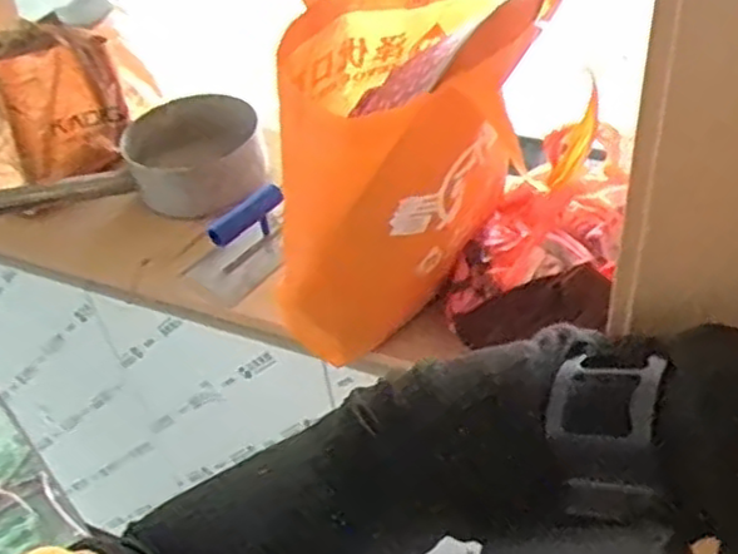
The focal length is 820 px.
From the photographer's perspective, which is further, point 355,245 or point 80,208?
point 80,208

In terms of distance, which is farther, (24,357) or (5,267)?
(24,357)

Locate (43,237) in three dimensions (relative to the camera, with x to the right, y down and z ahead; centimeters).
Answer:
(-43.8, -5.3, 112.5)

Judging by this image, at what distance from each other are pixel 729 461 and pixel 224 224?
0.815 meters

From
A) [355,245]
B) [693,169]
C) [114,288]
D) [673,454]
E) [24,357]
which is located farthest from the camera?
[24,357]

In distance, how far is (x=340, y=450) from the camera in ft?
0.953

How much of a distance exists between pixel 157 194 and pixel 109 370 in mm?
304

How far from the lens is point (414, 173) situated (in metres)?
0.730

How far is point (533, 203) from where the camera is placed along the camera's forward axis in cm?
86.1

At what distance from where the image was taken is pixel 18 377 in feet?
4.633

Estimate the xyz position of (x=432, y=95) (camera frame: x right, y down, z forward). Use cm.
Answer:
(5.1, -14.4, 64.7)

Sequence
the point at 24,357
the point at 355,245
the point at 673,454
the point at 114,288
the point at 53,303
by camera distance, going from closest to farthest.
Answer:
the point at 673,454, the point at 355,245, the point at 114,288, the point at 53,303, the point at 24,357

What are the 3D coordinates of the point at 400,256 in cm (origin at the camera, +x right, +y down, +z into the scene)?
(3.0, -2.0, 77.7)

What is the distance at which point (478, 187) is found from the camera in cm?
81.0

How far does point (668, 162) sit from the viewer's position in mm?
256

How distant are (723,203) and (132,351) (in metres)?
1.013

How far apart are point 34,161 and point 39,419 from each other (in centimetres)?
50.3

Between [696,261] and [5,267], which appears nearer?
[696,261]

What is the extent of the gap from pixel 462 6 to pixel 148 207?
1.719 feet

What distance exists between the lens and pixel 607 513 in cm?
24.5

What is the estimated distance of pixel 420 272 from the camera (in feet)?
2.625

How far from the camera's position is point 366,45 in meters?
0.801

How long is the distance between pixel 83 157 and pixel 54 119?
64mm
